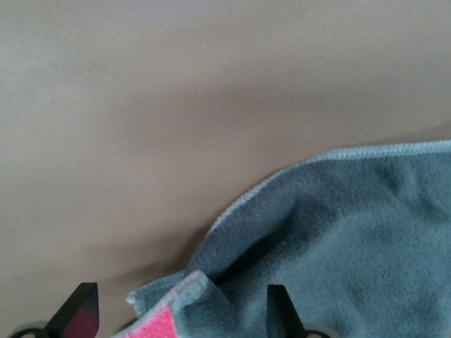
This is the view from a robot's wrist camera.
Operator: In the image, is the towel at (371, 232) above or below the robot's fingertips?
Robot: above
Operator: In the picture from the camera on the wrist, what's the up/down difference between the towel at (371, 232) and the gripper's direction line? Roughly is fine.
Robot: up by 22 mm
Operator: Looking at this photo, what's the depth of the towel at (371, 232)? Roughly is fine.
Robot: 191 mm
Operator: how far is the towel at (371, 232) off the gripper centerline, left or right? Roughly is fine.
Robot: right by 99 mm
